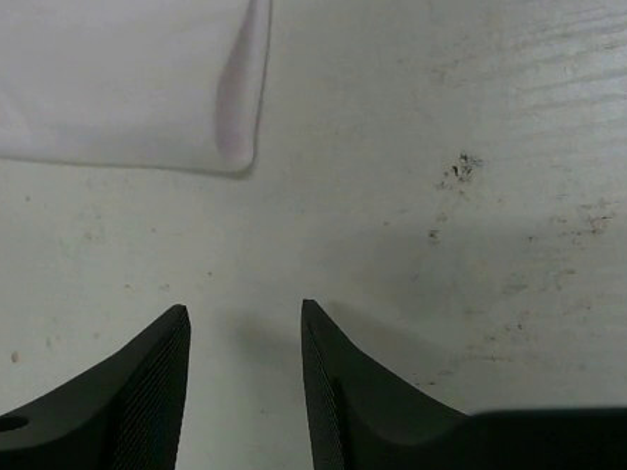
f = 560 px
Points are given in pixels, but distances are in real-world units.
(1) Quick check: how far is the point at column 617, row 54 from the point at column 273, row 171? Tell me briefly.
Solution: About 9.1 cm.
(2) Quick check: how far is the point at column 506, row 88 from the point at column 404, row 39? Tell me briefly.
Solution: About 2.9 cm.
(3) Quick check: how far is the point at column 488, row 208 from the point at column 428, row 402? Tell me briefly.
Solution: About 7.3 cm.
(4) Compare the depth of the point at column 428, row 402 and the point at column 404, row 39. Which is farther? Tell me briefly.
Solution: Looks like the point at column 404, row 39.
